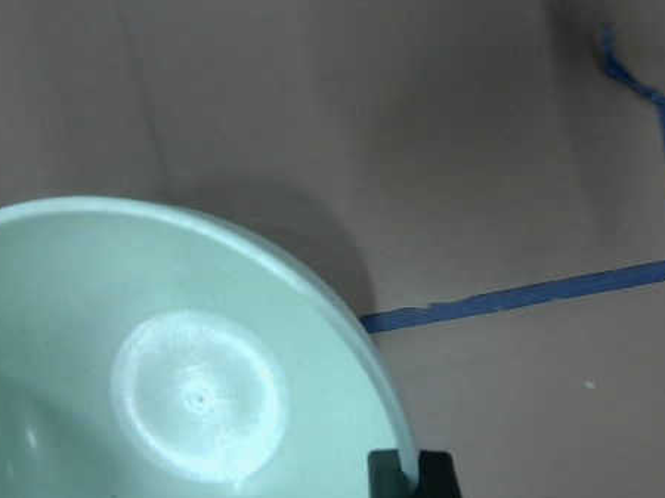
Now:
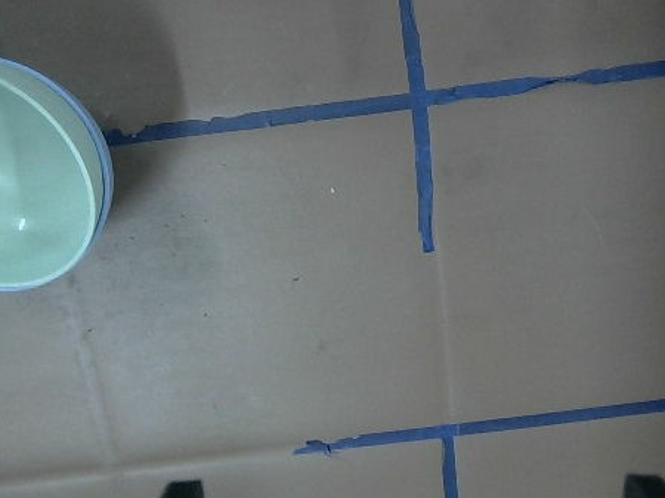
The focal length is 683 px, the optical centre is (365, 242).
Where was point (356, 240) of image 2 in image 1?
[625, 447]
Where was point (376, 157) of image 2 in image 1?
[645, 340]
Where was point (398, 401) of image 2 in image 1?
out of view
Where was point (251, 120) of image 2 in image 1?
[480, 304]
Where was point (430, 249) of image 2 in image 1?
out of view
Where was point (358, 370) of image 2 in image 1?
out of view
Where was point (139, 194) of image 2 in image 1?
hidden
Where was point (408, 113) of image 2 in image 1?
out of view
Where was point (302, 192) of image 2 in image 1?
[549, 390]
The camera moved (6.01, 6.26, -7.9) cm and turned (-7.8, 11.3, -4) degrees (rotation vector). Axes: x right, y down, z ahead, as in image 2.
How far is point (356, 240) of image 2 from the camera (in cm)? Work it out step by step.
Match in image 1: (625, 447)
Lens distortion: small
With the camera's turn undone = (625, 447) rotated by (7.8, -11.3, 4) degrees = (464, 353)
Disparity in y = 353 - 240 = 113 px
Pixels from centre = 353 - 242 = 111 px
Depth = (focal length * move down - pixels from centre * move ahead) / disparity = (683 * 6.26 - 111 * (-7.9)) / 113 = (4275.58 - (-876.9)) / 113 = 5152.48 / 113 = 45.6 cm
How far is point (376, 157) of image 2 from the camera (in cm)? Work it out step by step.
Match in image 1: (645, 340)
Lens distortion: small
With the camera's turn undone = (645, 340) rotated by (7.8, -11.3, 4) degrees = (492, 257)
Disparity in x = 492 - 376 = 116 px
Pixels from centre = 492 - 365 = 127 px
Depth = (focal length * move right - pixels from centre * move ahead) / disparity = (683 * 6.01 - 127 * (-7.9)) / 116 = (4104.83 - (-1003.3)) / 116 = 5108.13 / 116 = 44.0 cm
